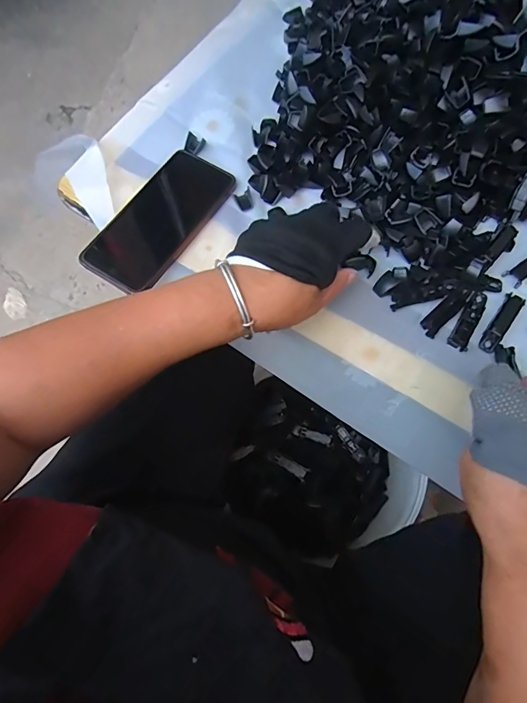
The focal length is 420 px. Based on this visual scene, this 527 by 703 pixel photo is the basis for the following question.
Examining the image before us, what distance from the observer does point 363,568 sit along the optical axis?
42.9cm

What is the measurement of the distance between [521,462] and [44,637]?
0.271 m

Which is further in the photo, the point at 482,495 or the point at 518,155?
the point at 518,155

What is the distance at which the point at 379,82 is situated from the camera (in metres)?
0.416

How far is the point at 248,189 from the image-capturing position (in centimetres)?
43.6

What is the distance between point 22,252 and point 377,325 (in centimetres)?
87.0

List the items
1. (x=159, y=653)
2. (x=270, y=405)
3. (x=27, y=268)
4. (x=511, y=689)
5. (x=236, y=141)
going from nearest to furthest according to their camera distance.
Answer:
1. (x=159, y=653)
2. (x=511, y=689)
3. (x=236, y=141)
4. (x=270, y=405)
5. (x=27, y=268)

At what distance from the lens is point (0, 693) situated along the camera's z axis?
15.1 cm

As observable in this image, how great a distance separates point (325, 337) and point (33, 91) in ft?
3.802

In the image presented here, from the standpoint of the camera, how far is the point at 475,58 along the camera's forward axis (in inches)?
15.39

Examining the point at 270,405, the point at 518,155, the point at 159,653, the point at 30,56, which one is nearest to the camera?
the point at 159,653

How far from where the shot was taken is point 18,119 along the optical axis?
1061mm

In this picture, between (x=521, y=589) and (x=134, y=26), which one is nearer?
(x=521, y=589)

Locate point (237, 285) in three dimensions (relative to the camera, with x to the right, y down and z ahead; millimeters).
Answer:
(-19, -49, 310)

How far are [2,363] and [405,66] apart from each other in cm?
44.7

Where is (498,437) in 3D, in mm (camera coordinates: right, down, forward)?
(151, 55, 272)

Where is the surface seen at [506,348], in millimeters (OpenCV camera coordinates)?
(214, -3, 371)

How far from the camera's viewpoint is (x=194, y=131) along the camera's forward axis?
1.538 ft

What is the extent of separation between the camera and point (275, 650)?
0.711ft

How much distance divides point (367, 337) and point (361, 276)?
63mm

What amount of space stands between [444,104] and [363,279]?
0.187m

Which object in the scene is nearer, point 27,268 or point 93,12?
point 27,268

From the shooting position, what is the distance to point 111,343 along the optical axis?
0.290 metres
